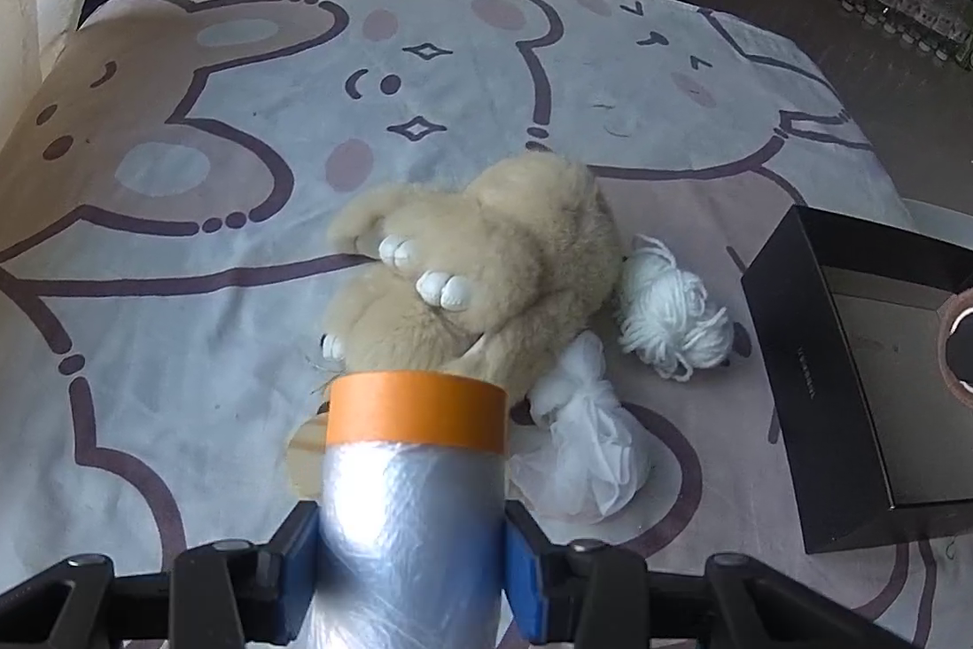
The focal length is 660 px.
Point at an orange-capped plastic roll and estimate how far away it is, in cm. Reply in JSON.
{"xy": [443, 410], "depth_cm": 13.3}
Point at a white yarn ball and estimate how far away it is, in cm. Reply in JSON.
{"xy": [669, 322], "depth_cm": 30.1}
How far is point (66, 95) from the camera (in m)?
0.432
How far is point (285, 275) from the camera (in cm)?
34.6
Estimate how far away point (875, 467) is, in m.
0.239
